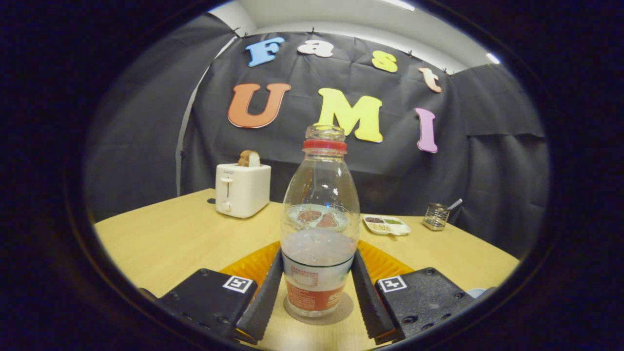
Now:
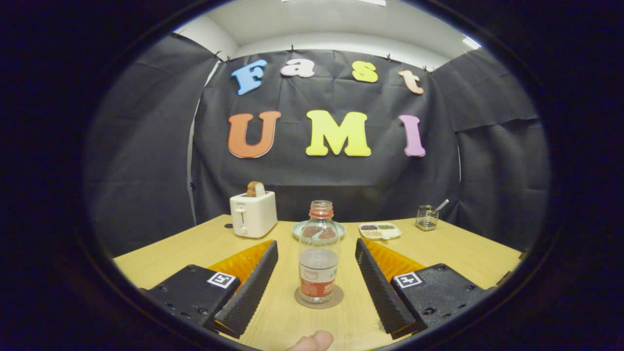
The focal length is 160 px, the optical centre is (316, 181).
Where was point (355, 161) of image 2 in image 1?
[364, 145]
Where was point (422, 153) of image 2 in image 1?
[434, 149]
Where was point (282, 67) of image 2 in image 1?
[300, 45]
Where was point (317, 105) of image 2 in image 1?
[331, 84]
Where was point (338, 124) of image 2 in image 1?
[351, 105]
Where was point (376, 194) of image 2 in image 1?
[382, 185]
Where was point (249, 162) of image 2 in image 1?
[247, 132]
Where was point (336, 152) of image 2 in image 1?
[345, 133]
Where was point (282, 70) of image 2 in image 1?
[300, 48]
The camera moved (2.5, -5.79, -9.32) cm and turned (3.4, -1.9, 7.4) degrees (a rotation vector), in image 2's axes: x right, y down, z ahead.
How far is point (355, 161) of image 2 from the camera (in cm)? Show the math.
Match in image 1: (364, 145)
Lens distortion: too large to triangulate
Depth ≈ 81.0 cm
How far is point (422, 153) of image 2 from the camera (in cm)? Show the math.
Match in image 1: (434, 149)
Lens distortion: too large to triangulate
Depth ≈ 82.8 cm
